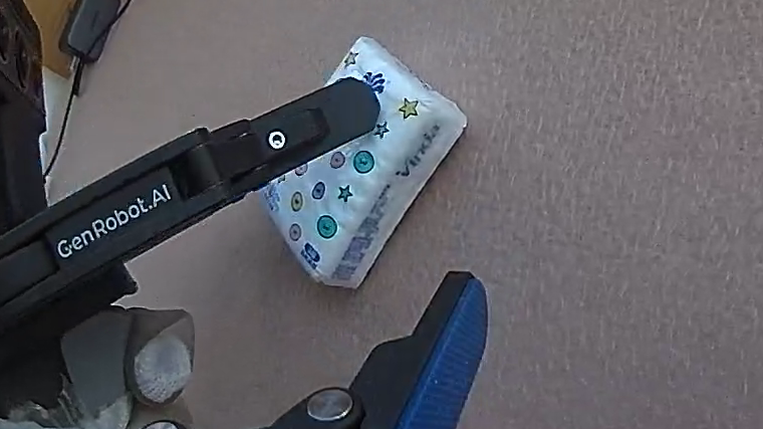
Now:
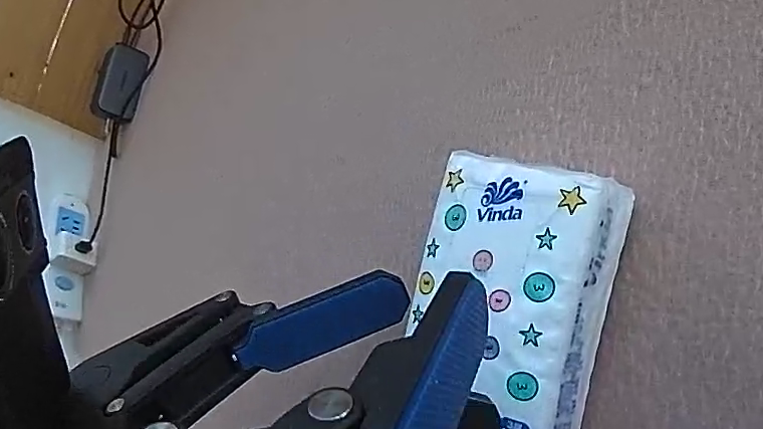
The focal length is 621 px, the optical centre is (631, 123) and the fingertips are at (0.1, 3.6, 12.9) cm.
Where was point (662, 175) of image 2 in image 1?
[583, 127]
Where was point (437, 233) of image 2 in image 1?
[347, 177]
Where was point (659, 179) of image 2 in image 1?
[580, 130]
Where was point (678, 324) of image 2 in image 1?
[585, 258]
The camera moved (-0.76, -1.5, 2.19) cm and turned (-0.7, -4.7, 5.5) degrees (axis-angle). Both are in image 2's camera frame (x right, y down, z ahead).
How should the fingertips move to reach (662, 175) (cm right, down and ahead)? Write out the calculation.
Match in image 1: (583, 127)
Lens distortion: small
With the camera's turn undone = (583, 127) rotated by (0.7, 4.7, -5.5) degrees = (634, 122)
Disparity in y = 122 - 175 = -53 px
Pixels from centre = 122 - 123 = -1 px
Depth = (focal length * move down - pixels from centre * move ahead) / disparity = (621 * (-1.5) - (-1) * 2.19) / (-53) = (-931.5 - (-2.19)) / (-53) = -929.31 / (-53) = 17.5 cm
Right of the camera = (x - centre x) * depth / focal length = (662 - 631) * 17.5 / 621 = 0.9 cm
Down from the camera = (y - centre y) * depth / focal length = (175 - 123) * 17.5 / 621 = 1.5 cm
Offset = (right, down, depth) - fingertips = (0.9, 1.5, 17.5) - (0.1, 3.6, 12.9) = (0.8, -2.1, 4.6) cm
Between the fingers? no
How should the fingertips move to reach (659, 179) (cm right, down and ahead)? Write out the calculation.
Match in image 1: (580, 130)
Lens distortion: small
With the camera's turn undone = (580, 130) rotated by (0.7, 4.7, -5.5) degrees = (632, 125)
Disparity in y = 125 - 179 = -54 px
Pixels from centre = 125 - 123 = 2 px
Depth = (focal length * move down - pixels from centre * move ahead) / disparity = (621 * (-1.5) - 2 * 2.19) / (-54) = (-931.5 - 4.38) / (-54) = -935.88 / (-54) = 17.3 cm
Right of the camera = (x - centre x) * depth / focal length = (659 - 631) * 17.3 / 621 = 0.8 cm
Down from the camera = (y - centre y) * depth / focal length = (179 - 123) * 17.3 / 621 = 1.6 cm
Offset = (right, down, depth) - fingertips = (0.8, 1.6, 17.3) - (0.1, 3.6, 12.9) = (0.7, -2.0, 4.4) cm
Between the fingers? no
